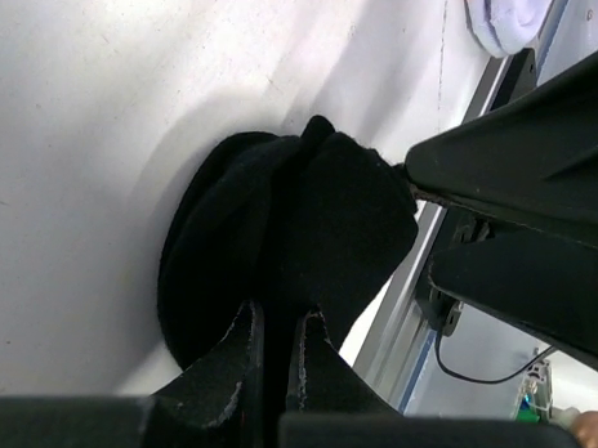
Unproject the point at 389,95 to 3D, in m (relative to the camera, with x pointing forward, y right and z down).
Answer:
(0.223, 0.040, -0.056)

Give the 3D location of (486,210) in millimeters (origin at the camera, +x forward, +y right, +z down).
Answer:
(124, 46, -3)

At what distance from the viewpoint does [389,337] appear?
27.3 centimetres

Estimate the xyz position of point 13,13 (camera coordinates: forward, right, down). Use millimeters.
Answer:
(99, -54, -40)

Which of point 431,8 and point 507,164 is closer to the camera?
point 507,164

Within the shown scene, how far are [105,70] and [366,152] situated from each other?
0.244ft

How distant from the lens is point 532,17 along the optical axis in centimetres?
28.4

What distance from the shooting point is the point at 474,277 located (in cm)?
17.2

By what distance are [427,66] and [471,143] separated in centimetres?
12.9

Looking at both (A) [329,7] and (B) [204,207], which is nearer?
(B) [204,207]

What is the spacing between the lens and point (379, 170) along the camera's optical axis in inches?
6.00

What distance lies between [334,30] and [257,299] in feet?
0.335

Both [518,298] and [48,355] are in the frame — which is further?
[518,298]

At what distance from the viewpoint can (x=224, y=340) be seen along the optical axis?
0.106 meters

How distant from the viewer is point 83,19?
10.9cm

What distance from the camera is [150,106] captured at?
12.7 centimetres

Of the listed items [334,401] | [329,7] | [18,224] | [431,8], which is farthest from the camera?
[431,8]

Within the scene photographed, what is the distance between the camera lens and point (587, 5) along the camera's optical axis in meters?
0.488

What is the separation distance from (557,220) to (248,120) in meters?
0.091

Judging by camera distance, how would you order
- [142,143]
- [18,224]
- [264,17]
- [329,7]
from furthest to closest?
[329,7] > [264,17] > [142,143] > [18,224]

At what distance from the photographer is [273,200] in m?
0.140

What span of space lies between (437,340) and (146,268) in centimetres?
23.2

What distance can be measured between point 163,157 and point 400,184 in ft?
0.231
